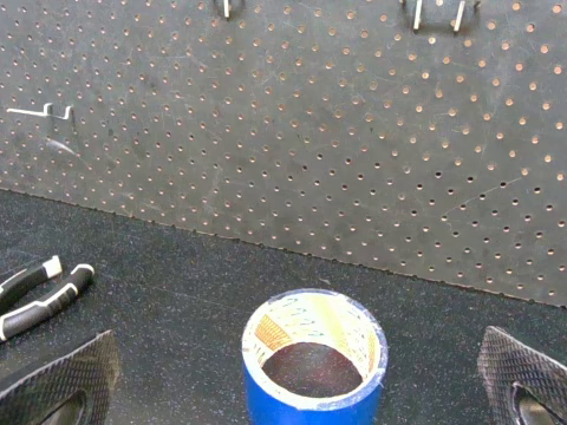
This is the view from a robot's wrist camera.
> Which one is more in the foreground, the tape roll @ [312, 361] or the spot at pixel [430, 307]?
The tape roll @ [312, 361]
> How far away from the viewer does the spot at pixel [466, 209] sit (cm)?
Approx. 32 centimeters
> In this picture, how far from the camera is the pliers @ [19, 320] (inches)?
Approx. 12 inches
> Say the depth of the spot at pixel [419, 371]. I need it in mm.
Approx. 273 millimeters
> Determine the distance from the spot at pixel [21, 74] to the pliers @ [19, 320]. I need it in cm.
Approx. 27 centimeters
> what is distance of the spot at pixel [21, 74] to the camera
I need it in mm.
Approx. 422 millimeters
